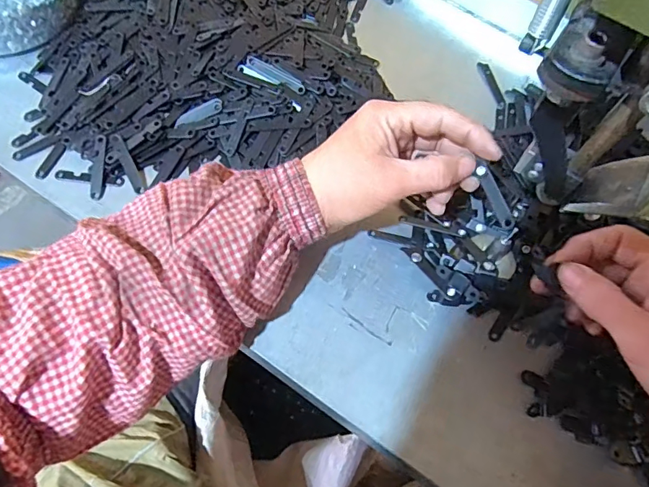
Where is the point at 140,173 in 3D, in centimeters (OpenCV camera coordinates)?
(-14.5, -5.5, 37.6)

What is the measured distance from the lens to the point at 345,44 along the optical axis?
0.449 meters

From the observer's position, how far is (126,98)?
1.290ft

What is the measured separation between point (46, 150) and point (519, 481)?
16.53 inches

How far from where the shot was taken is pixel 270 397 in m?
0.936

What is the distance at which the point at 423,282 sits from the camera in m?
0.356

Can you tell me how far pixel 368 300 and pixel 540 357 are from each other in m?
0.127

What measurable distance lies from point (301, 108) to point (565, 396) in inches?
11.49

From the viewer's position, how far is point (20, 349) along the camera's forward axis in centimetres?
24.5

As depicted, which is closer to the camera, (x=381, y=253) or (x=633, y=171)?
(x=633, y=171)

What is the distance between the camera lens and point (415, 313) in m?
0.347

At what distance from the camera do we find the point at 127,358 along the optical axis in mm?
272

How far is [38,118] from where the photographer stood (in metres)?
0.395

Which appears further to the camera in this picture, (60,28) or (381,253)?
(60,28)

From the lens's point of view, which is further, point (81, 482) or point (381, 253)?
point (81, 482)

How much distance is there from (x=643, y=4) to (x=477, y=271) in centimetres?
22.1

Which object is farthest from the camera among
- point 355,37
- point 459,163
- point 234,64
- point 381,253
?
point 355,37

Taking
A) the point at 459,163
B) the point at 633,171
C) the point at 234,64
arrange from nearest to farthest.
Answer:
the point at 633,171
the point at 459,163
the point at 234,64

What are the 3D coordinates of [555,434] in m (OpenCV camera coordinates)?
(0.154, 0.128, 0.318)

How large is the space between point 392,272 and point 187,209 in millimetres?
160

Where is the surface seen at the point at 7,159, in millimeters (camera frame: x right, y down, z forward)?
(-251, -66, 376)

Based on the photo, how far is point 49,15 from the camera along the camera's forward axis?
41.7 centimetres
